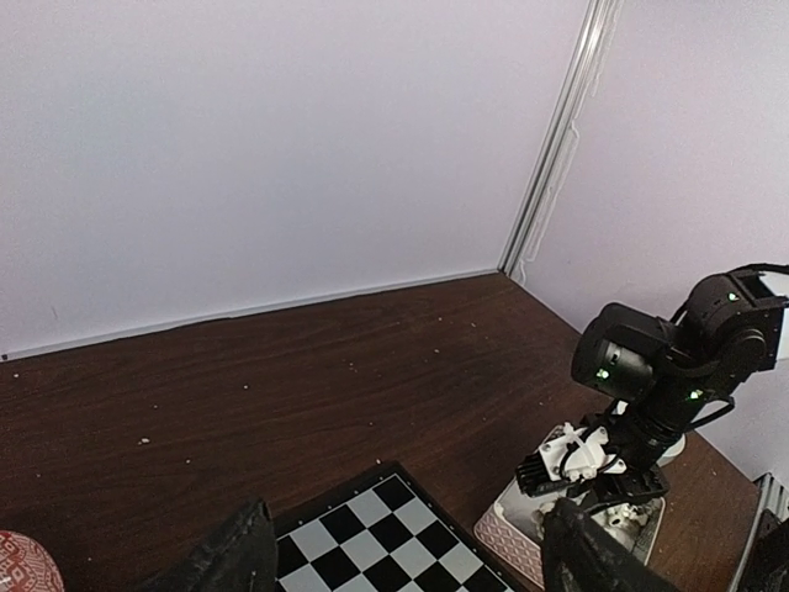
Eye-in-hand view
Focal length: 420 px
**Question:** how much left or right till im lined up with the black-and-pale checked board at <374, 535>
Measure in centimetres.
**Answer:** Something like 3.1 centimetres left.

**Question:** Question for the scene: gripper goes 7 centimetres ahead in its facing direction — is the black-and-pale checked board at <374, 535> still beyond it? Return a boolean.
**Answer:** True

